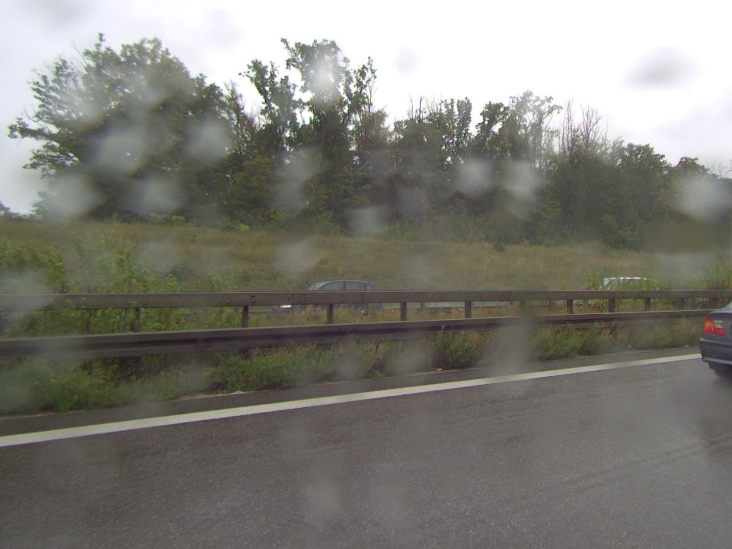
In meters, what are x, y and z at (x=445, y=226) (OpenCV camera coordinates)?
(9.83, -5.73, 61.09)

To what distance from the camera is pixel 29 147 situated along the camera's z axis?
43515 millimetres

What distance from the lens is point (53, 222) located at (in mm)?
33040

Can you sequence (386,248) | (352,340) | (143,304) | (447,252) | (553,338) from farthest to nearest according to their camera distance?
1. (447,252)
2. (386,248)
3. (553,338)
4. (352,340)
5. (143,304)

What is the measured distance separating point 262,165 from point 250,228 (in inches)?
457

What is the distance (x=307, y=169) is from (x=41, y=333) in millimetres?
50079

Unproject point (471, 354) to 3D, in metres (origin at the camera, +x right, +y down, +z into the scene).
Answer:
(1.74, 1.27, 8.12)

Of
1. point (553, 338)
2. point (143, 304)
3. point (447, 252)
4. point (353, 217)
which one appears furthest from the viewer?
point (353, 217)

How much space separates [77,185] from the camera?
137 ft

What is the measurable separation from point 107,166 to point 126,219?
4298 millimetres

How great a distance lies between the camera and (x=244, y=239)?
1446 inches

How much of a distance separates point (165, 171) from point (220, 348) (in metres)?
45.9

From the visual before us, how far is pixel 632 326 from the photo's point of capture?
1062 cm

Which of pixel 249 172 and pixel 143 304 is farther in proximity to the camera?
pixel 249 172

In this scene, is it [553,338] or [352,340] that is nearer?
[352,340]

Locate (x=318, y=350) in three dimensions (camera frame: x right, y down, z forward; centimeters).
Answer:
(-68, 104, 711)

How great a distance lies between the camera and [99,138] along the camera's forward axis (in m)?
40.2

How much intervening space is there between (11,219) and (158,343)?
32.8 m

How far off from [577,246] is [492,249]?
49.2 feet

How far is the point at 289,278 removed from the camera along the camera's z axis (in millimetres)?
32628

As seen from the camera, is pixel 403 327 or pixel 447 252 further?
pixel 447 252

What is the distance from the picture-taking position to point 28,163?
41.5 m

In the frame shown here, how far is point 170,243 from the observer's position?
1291 inches
